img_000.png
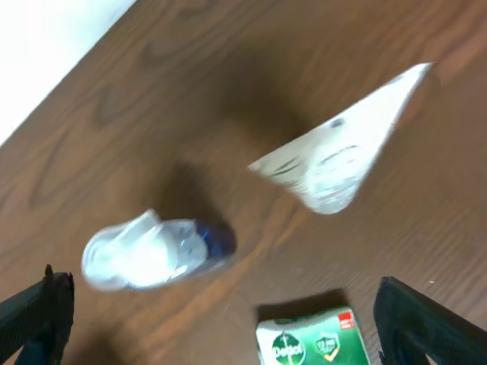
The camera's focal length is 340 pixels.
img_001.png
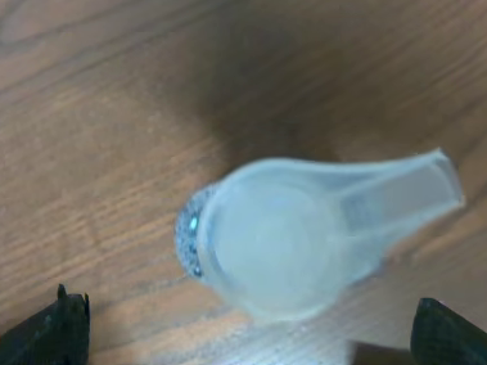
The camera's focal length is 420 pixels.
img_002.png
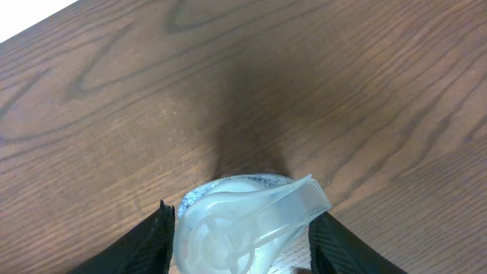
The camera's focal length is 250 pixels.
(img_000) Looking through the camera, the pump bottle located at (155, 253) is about 21.0 cm away.
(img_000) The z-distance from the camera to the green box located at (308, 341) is 28.4 cm.
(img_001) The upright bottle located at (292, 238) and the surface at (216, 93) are 18.8 cm apart.
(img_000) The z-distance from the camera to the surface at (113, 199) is 38.3 cm.
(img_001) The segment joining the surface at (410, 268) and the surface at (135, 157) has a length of 18.0 cm.
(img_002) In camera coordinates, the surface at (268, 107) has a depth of 25.6 cm.
